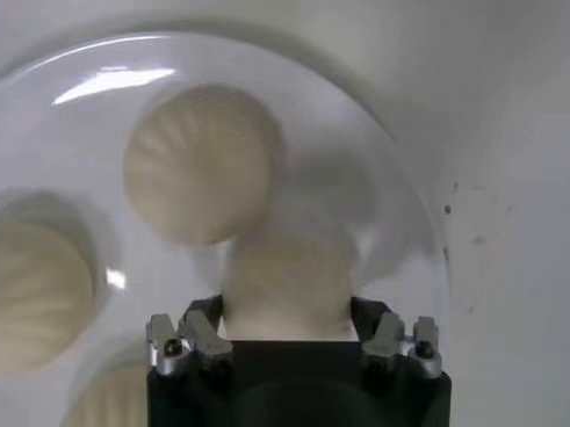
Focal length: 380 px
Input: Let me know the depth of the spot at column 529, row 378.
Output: About 10.6 inches
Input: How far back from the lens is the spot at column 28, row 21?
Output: About 8.3 inches
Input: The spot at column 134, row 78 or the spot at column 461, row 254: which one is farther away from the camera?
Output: The spot at column 461, row 254
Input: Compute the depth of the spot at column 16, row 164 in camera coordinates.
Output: About 7.9 inches
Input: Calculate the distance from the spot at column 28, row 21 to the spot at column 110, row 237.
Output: About 5.2 inches
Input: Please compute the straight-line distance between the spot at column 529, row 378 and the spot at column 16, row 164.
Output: About 13.9 inches
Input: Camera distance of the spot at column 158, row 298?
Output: About 8.9 inches
